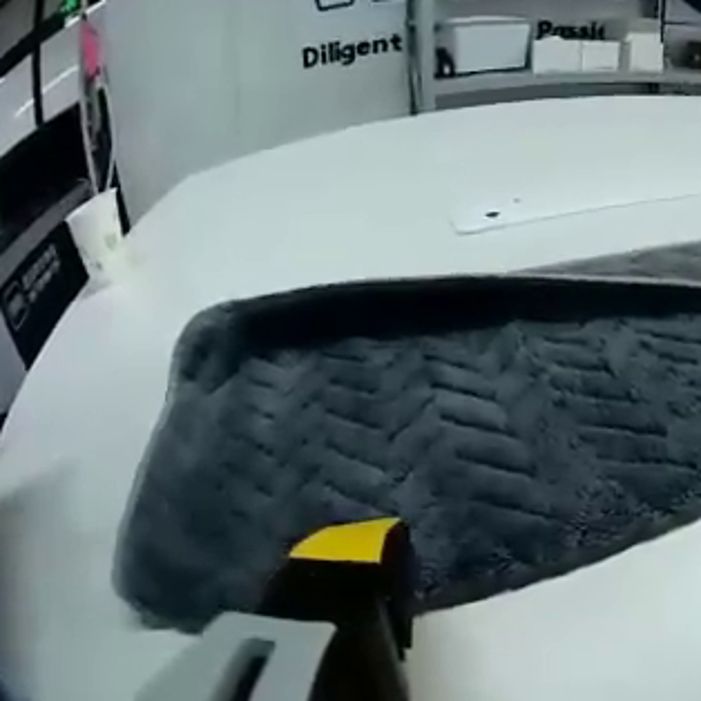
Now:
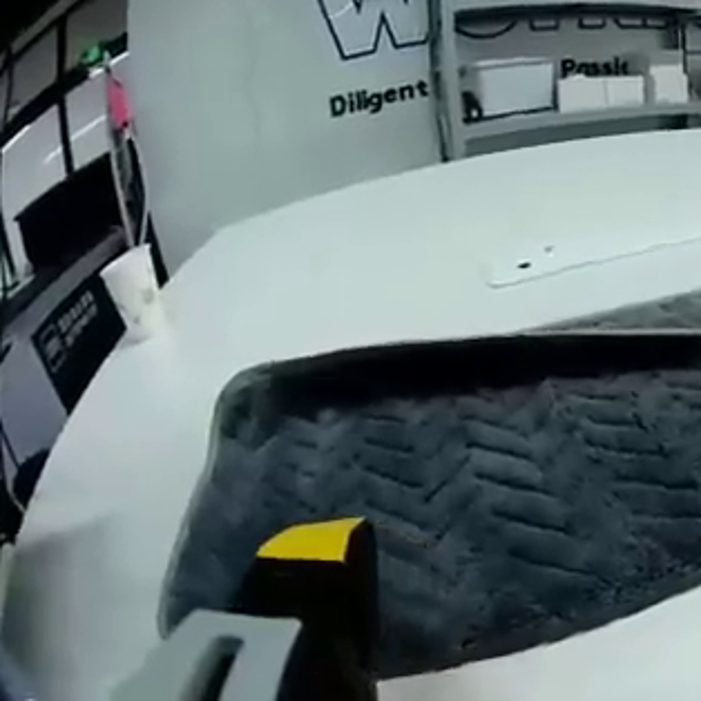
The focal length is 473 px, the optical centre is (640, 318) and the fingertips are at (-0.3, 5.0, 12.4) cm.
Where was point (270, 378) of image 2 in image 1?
[233, 316]
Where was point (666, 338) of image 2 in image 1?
[633, 286]
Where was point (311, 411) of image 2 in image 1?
[272, 352]
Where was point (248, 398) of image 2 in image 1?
[209, 338]
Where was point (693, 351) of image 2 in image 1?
[660, 301]
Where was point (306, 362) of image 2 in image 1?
[271, 299]
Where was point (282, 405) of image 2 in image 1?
[243, 344]
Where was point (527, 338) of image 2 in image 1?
[497, 279]
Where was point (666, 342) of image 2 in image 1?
[633, 291]
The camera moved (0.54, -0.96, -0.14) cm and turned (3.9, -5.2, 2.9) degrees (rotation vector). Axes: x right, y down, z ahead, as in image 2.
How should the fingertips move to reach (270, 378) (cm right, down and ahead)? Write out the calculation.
Same point in image 1: (233, 316)
Lens distortion: too large to triangulate
Estimated depth ≈ 17.9 cm
Right of the camera ≈ -18.3 cm
Down from the camera ≈ 3.0 cm
Offset = (right, down, depth) - fingertips = (-18.3, 3.0, 17.9) - (-0.3, 5.0, 12.4) = (-18.0, -2.0, 5.5) cm
Would the fingertips close on that exact spot? no
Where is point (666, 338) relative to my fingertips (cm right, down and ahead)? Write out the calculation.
Same point in image 1: (633, 286)
Lens distortion: small
Without the rotation = (633, 286) rotated by (-3.9, 5.2, -2.9) degrees = (675, 318)
Parallax in y = 318 - 338 = -20 px
Pixels from centre = 318 - 318 = 0 px
Depth = (focal length * move down - pixels from centre * move ahead) / parallax = (473 * (-0.96) - 0 * (-0.14)) / (-20) = (-454.08 - 0) / (-20) = -454.08 / (-20) = 22.7 cm
Right of the camera = (x - centre x) * depth / focal length = (666 - 640) * 22.7 / 473 = 1.2 cm
Down from the camera = (y - centre y) * depth / focal length = (338 - 318) * 22.7 / 473 = 1.0 cm
Offset = (right, down, depth) - fingertips = (1.2, 1.0, 22.7) - (-0.3, 5.0, 12.4) = (1.5, -4.0, 10.3) cm
Would the fingertips close on that exact spot? no
